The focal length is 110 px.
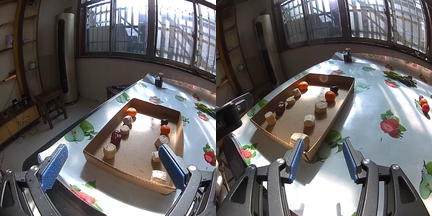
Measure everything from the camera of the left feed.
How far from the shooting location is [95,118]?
1.114 feet

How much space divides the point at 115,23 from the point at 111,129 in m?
1.783

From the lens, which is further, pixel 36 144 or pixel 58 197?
pixel 36 144

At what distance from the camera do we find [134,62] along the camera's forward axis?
4.490 ft

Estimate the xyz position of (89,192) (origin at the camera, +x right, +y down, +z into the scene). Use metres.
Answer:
(-0.037, 0.159, 0.157)

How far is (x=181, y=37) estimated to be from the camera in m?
0.963

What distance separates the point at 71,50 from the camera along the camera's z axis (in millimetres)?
1618

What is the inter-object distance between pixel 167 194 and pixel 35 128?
175.5 cm

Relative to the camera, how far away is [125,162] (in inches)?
8.74

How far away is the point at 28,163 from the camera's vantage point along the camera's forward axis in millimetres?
195

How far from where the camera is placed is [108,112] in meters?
0.381

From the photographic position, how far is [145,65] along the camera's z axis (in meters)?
1.308

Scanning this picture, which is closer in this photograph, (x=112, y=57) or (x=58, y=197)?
(x=58, y=197)

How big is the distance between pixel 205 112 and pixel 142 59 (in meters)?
1.139

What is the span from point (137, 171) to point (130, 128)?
146mm

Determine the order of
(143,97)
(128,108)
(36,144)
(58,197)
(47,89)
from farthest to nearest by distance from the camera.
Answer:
(47,89) > (36,144) > (143,97) > (128,108) > (58,197)

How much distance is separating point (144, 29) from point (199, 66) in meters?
0.946

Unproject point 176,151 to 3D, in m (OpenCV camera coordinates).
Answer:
(0.181, 0.116, 0.229)

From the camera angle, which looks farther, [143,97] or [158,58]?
[158,58]

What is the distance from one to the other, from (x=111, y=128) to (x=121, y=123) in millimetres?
54

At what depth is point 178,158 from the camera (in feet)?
0.228

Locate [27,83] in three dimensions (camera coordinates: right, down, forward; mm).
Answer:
(-1344, -422, 1397)

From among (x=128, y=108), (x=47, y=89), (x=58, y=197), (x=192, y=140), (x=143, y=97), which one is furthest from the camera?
(x=47, y=89)
